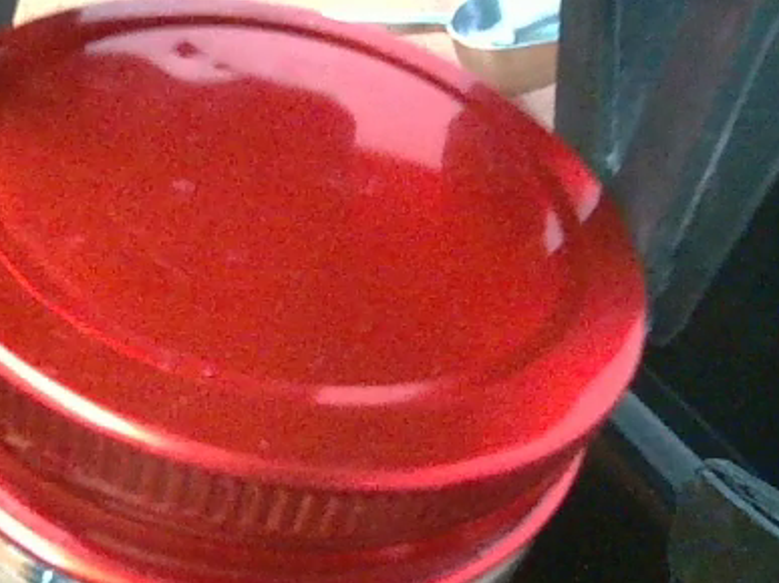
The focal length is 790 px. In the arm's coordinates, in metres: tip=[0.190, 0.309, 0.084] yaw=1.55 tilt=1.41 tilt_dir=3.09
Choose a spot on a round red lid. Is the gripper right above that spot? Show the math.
Round red lid: pixel (264, 318)
Spot straight below the gripper: (299, 494)
Gap right in the image ≈ -0.011 m
Gap up in the image ≈ -0.015 m, ignoring height (the point only appears above the landing spot because of the viewpoint)
Image right, in the arm's axes = (cos(yaw), sin(yaw)) = (cos(1.55), sin(1.55)) = (0.021, 1.000)
Image up, in the arm's axes = (-sin(yaw), cos(yaw)) = (-1.000, 0.021)
Move = gap right × image right + gap up × image up = -0.011 × (0.021, 1.000) + (-0.015) × (-1.000, 0.021) = (0.015, -0.011) m
Goal = tip + move = (0.190, 0.309) + (0.015, -0.011) = (0.205, 0.298) m
Length of the move = √(0.015² + (-0.011)²) = 0.019 m
Lined up (within 0.02 m)? 0.019 < 0.02, so yes
